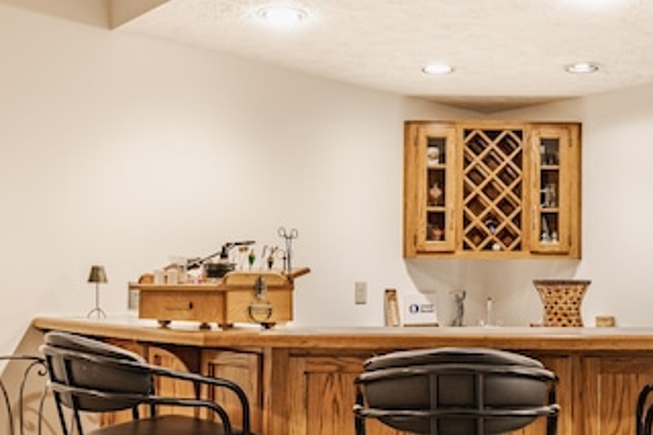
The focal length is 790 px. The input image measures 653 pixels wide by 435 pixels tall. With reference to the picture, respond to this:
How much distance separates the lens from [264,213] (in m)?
4.25

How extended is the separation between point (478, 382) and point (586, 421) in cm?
77

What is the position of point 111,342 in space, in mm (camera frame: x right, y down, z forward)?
(-835, 496, 3243)

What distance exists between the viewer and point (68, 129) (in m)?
3.60

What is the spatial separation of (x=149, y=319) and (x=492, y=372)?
1.46m

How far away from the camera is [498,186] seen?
4.83m

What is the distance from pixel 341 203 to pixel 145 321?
5.60 ft

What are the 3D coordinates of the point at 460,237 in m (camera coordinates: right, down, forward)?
(0.82, 0.13, 4.80)

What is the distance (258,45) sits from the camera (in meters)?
3.97

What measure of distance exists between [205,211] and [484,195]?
178 centimetres

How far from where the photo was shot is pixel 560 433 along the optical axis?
234cm

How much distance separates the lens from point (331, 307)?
4536 millimetres

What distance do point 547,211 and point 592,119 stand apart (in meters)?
0.61

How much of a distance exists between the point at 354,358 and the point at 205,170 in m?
1.83

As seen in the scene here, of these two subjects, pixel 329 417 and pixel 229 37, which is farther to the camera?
pixel 229 37

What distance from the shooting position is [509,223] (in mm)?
4791

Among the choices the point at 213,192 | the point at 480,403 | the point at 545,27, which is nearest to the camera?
the point at 480,403

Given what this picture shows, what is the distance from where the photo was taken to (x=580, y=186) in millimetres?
4705

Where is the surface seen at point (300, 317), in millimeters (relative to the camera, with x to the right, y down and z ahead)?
(-133, 555, 4407)

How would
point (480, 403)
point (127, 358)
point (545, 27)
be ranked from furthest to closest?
point (545, 27) > point (127, 358) > point (480, 403)

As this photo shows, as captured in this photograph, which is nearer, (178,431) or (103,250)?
(178,431)

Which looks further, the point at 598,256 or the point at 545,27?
the point at 598,256

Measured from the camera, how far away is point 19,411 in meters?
3.41
